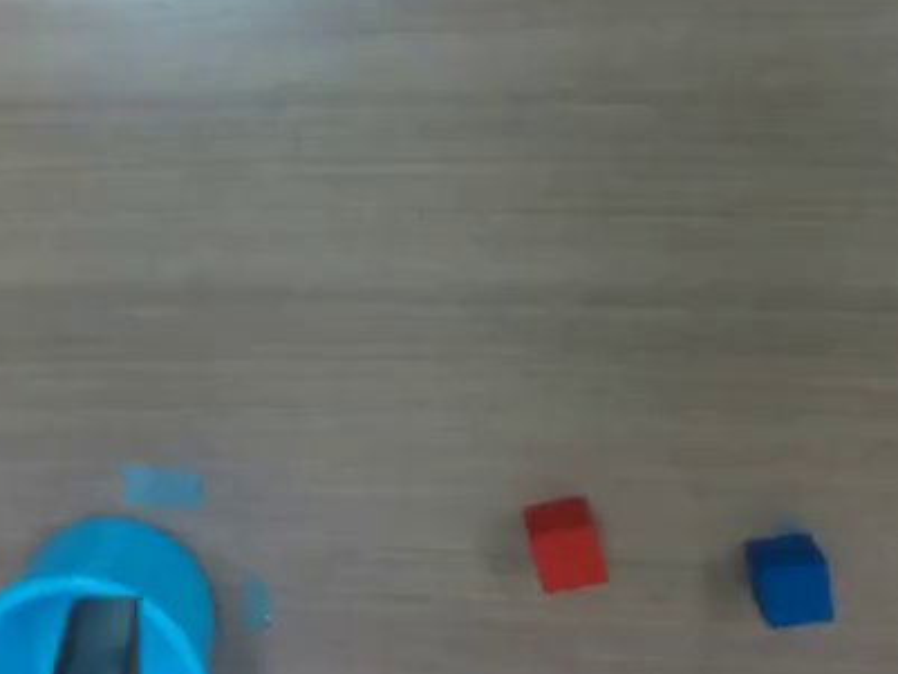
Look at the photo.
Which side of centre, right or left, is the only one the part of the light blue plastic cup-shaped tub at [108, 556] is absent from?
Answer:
right
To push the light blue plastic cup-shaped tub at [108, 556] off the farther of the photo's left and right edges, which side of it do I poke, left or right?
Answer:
left
